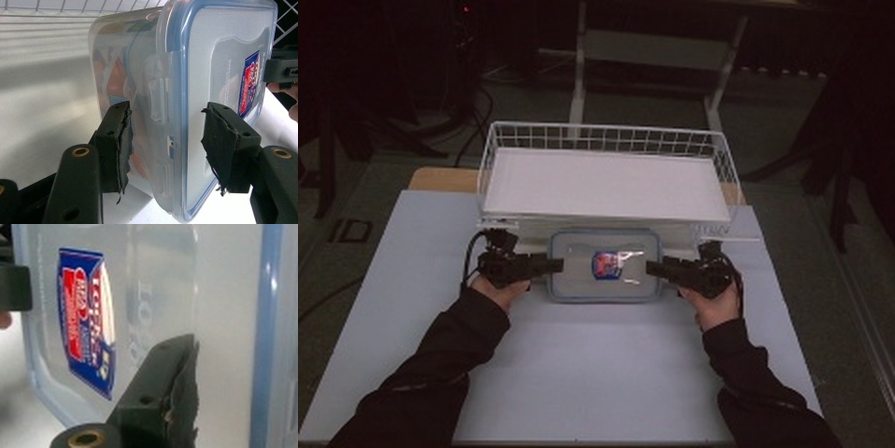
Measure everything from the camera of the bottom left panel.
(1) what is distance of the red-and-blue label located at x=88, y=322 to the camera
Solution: 204 millimetres
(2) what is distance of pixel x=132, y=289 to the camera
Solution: 165 millimetres
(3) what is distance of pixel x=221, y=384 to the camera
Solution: 99 millimetres
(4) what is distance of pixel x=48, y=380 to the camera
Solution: 259 millimetres
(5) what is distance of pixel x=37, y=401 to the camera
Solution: 350 millimetres
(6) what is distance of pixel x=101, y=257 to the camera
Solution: 183 millimetres
